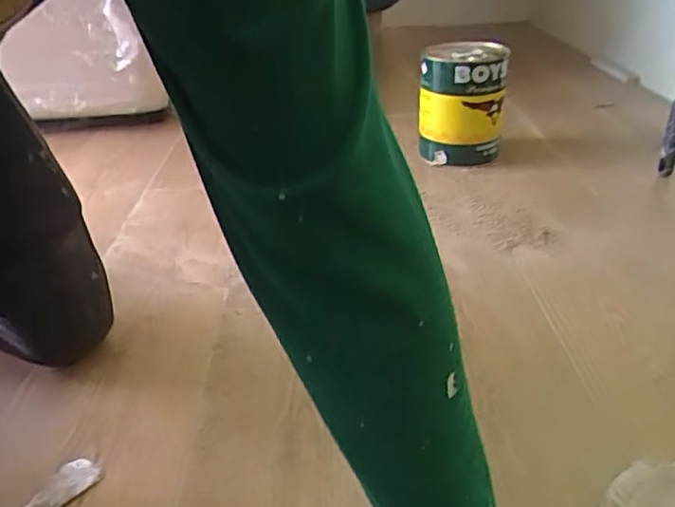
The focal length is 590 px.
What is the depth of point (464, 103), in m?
1.099
